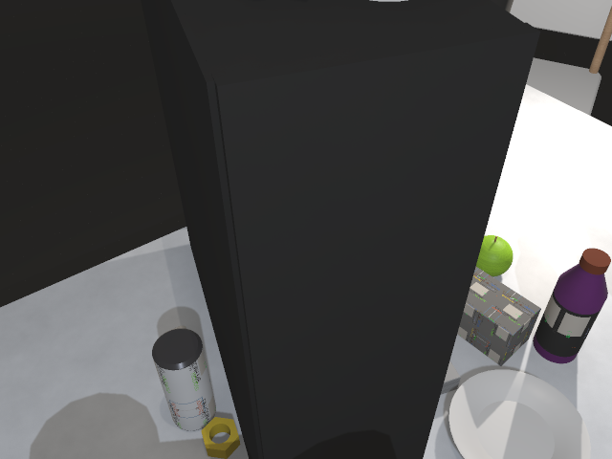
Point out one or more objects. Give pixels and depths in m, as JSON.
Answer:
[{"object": "bottle", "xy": [573, 308], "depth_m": 0.677}, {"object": "box", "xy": [496, 317], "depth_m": 0.718}, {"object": "nut", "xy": [215, 429], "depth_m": 0.671}, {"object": "can", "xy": [185, 378], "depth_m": 0.604}]

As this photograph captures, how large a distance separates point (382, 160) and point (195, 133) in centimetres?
12.4

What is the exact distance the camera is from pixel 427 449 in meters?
0.661

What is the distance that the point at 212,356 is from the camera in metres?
0.758

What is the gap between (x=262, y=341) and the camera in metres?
0.372

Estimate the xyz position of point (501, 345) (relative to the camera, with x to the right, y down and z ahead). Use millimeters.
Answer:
(245, 146, 722)

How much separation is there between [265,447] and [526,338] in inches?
17.39

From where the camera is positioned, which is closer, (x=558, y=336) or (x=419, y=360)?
(x=419, y=360)

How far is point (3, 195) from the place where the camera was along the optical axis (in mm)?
2190

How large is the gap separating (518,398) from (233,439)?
1.135 feet

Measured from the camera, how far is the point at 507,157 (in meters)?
1.079

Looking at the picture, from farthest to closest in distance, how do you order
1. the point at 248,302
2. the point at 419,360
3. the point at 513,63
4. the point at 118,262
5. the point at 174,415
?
the point at 118,262 > the point at 174,415 > the point at 419,360 > the point at 248,302 > the point at 513,63

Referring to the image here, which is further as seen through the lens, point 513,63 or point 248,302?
point 248,302

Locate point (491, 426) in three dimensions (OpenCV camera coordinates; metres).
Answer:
(0.219, 0.231, 0.678)

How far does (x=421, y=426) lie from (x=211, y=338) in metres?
0.340

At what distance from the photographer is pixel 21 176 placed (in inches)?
89.65

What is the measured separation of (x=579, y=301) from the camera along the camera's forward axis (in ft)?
2.189

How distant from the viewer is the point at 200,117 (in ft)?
1.007
